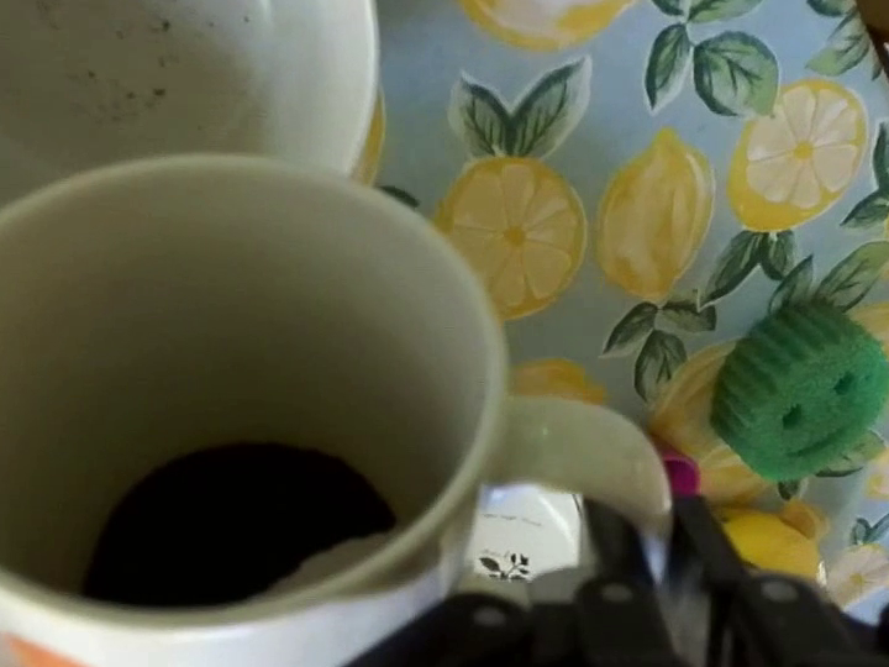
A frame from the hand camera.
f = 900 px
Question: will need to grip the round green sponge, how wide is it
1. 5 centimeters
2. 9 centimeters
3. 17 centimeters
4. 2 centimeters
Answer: 2.

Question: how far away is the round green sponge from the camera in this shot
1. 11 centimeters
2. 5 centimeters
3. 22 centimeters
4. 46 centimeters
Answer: 4.

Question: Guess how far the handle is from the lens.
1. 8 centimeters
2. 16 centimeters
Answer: 2.

